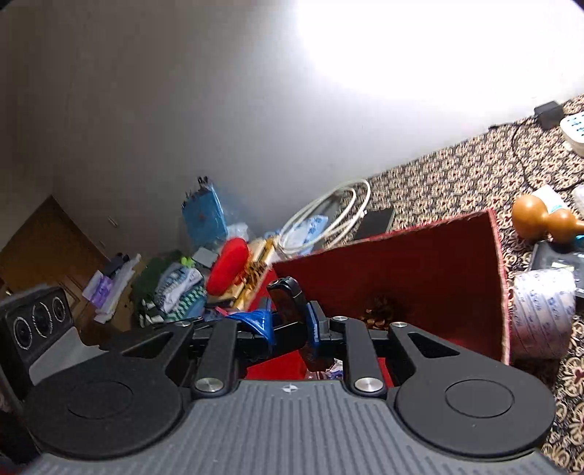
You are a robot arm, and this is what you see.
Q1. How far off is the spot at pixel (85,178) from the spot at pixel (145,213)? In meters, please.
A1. 0.56 m

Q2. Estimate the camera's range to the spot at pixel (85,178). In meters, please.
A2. 1.24 m

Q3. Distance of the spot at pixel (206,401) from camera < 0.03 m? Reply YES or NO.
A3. NO

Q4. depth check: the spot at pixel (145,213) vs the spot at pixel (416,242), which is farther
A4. the spot at pixel (145,213)

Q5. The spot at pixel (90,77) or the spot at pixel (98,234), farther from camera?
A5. the spot at pixel (98,234)

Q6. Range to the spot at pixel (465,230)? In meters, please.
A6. 0.20 m

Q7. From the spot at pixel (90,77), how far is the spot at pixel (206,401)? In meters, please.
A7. 1.24 m

